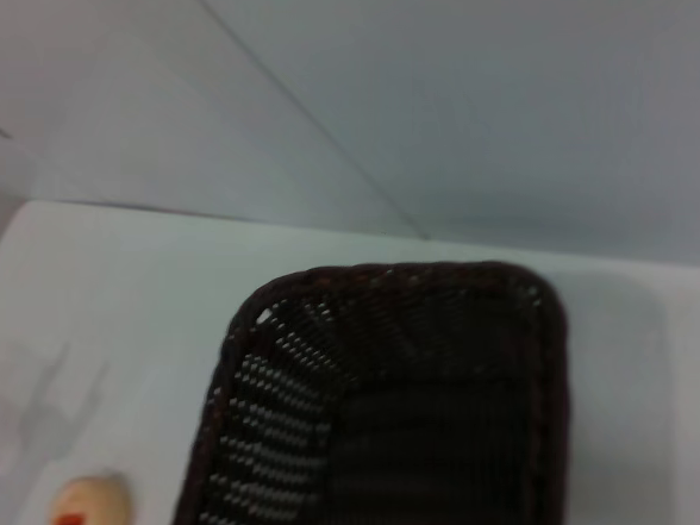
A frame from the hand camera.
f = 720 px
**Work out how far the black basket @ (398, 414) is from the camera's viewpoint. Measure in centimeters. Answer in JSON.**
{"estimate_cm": 44.7}

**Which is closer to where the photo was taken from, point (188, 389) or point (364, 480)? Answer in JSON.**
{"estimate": "point (364, 480)"}

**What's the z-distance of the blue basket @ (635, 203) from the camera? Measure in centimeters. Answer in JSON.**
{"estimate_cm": null}

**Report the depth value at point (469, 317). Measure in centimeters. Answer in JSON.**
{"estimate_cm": 38.7}

